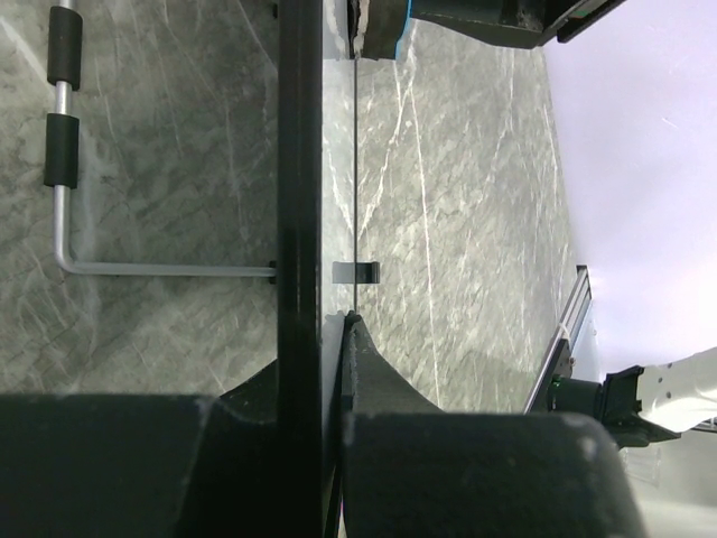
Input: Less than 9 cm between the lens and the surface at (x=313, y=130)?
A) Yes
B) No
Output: A
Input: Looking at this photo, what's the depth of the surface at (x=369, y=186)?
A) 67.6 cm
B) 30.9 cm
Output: B
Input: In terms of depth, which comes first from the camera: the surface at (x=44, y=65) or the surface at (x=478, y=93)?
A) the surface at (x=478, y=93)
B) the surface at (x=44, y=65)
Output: B
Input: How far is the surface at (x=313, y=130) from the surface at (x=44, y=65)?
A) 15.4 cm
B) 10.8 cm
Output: A
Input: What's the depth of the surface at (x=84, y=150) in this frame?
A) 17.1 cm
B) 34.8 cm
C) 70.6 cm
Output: A
